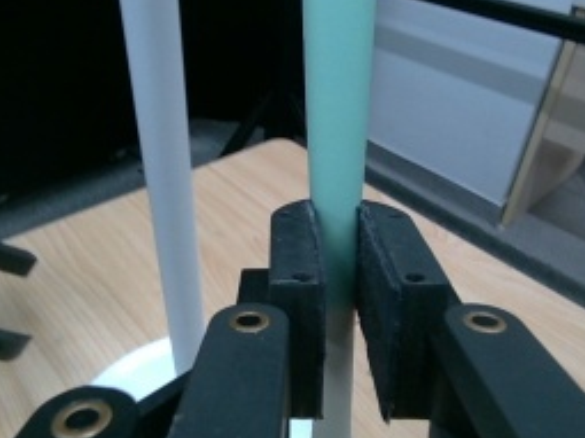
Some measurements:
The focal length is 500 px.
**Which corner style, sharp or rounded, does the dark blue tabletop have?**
Rounded, but the tabletop is light wood-coloured, not dark blue.

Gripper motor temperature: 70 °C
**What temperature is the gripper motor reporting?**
70 °C

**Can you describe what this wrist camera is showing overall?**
A black two-fingered gripper is closed around a vertical teal-green pole above a light wood-look table. A second, white pole stands to the left, rising from a pale round shape on the table. Behind the table are dark areas and a light grey panel.

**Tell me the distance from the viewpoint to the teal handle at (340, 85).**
Around 8.6 cm

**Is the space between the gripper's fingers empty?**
No, a pole is between them.

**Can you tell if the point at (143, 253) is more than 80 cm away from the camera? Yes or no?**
No

